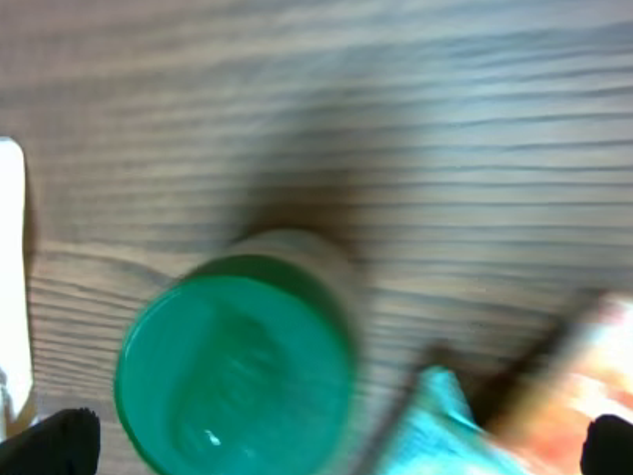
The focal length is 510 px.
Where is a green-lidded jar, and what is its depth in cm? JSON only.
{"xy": [234, 378], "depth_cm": 13.3}
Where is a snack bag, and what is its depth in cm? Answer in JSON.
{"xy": [627, 372], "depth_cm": 17.6}
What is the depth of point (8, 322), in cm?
21.8
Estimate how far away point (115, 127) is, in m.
0.21
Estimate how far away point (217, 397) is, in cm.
13.4
